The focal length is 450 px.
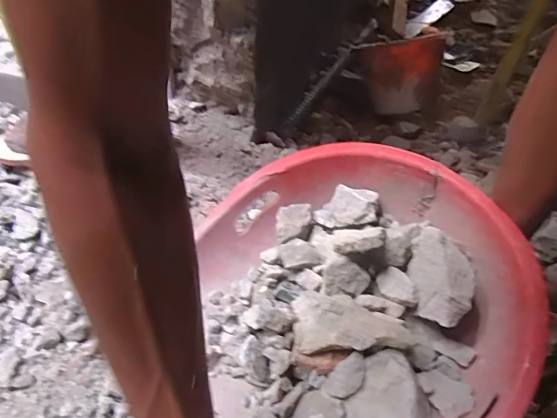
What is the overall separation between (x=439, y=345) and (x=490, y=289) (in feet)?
0.315

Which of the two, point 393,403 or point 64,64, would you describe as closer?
point 64,64

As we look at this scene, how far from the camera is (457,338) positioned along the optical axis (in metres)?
0.578

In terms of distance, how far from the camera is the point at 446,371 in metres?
0.556

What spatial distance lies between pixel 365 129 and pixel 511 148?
61.8 centimetres

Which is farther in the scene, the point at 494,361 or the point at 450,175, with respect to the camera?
the point at 450,175

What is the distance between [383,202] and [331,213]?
0.085 metres

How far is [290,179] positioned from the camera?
0.655 m

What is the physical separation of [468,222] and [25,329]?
0.577 meters

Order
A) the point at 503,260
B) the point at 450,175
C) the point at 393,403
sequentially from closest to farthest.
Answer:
the point at 393,403, the point at 503,260, the point at 450,175

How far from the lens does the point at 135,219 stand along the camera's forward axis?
232mm

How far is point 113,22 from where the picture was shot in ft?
0.625

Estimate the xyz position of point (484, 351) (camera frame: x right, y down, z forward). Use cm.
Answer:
(25.5, 17.8, 54.2)

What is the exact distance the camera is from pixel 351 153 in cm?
63.9

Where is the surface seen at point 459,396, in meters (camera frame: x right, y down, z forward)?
(0.213, 0.222, 0.512)

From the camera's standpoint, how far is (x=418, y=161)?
2.032 feet

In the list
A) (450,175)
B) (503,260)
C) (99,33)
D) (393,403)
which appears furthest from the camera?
(450,175)

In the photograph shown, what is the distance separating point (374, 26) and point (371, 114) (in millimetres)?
442

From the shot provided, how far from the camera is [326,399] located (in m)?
0.495

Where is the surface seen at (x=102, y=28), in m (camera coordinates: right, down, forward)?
(-0.070, -0.071, 0.189)

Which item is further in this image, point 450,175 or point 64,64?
point 450,175

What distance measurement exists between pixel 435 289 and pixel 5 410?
0.501 m

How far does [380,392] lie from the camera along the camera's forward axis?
19.23 inches
